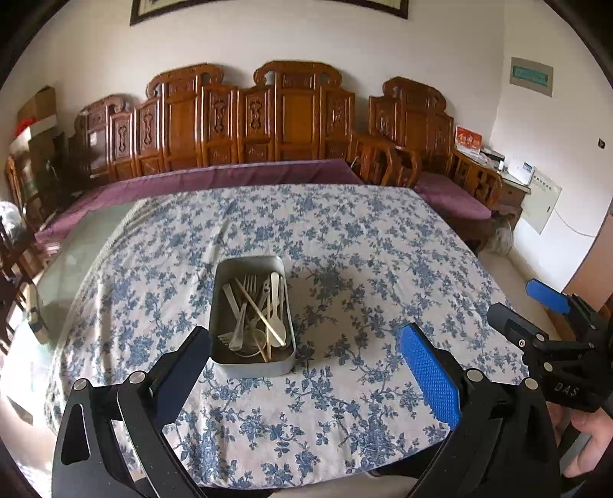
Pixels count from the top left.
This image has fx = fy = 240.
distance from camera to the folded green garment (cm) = not visible
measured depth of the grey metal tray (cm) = 36.7
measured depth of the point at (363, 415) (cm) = 27.5
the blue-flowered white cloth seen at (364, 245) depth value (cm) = 56.5
